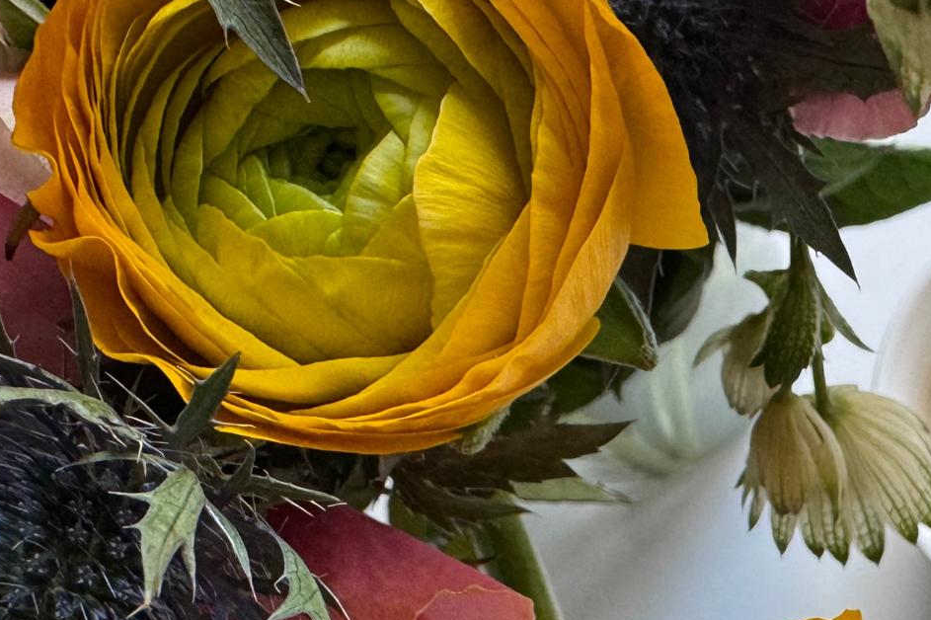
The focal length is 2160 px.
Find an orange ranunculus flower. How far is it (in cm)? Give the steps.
Location: (355, 170)
Edges: (17, 106), (695, 189)
Span in the image = √((695 - 17)² + (189 - 106)²) = 683 px
Real span ≈ 6.7 cm
Depth = focal length · real span / span in the image = 2160 · 6.7 / 683 = 21.2 cm
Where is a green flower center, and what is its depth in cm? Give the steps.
Location: (331, 165)
Edges: (130, 183), (526, 148)
Span in the image = √((526 - 130)² + (183 - 148)²) = 398 px
Real span ≈ 4.0 cm
Depth = focal length · real span / span in the image = 2160 · 4.0 / 398 = 21.7 cm
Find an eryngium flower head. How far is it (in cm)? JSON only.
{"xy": [36, 580], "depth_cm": 22.4}
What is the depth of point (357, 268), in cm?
21.2
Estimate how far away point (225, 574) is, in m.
0.229
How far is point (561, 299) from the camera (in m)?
0.205
